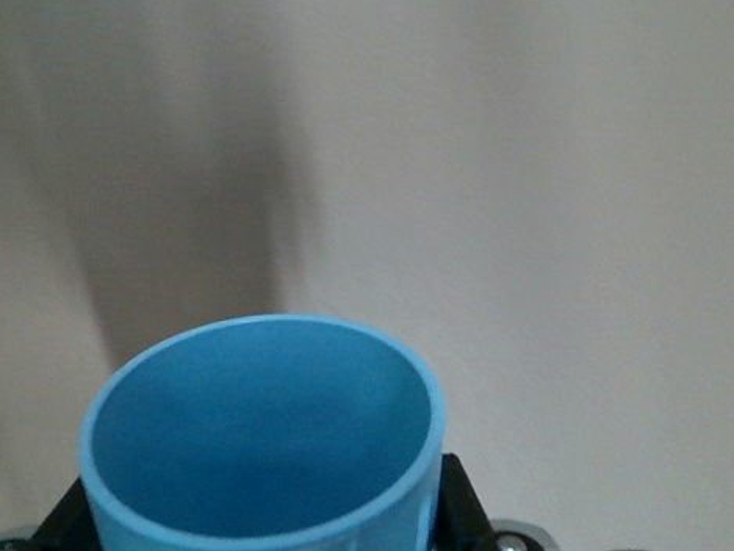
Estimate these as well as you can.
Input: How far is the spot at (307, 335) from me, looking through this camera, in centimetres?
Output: I'd say 16.5 centimetres.
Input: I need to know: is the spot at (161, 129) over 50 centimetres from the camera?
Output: Nope.
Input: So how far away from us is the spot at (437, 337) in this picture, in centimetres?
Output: Somewhere near 25.4 centimetres.
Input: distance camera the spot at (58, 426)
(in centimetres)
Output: Close to 23.6 centimetres.
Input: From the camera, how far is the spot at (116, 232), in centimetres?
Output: It's about 22.5 centimetres away.
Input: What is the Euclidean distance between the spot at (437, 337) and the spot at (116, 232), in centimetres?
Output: My estimate is 13.5 centimetres.
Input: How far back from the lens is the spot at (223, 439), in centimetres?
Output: Approximately 17.0 centimetres.
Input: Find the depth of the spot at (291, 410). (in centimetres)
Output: 17.2 centimetres, roughly.
